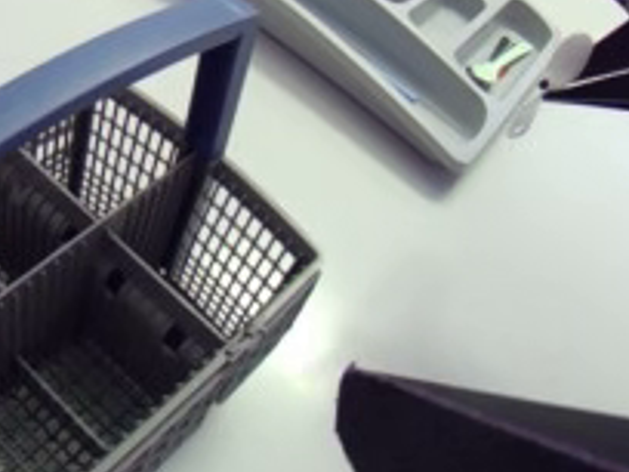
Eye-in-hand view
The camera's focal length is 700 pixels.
Q1. Could you estimate how far the spot at (568, 220) is from the camera, in millimetres? Return JSON.
A1. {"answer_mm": 561}

Q2. Tell me whether the spot at (337, 359) is closer to the camera than the spot at (439, 72). Return JSON.
A2. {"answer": true}

Q3. how much deeper in the frame is the spot at (50, 41) than the spot at (497, 427)
(in millimetres) Return JSON.
A3. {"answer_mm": 401}

Q4. What's farther from the viewpoint: the spot at (205, 63) or the spot at (331, 87)? Return JSON.
A4. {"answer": "spot at (331, 87)"}

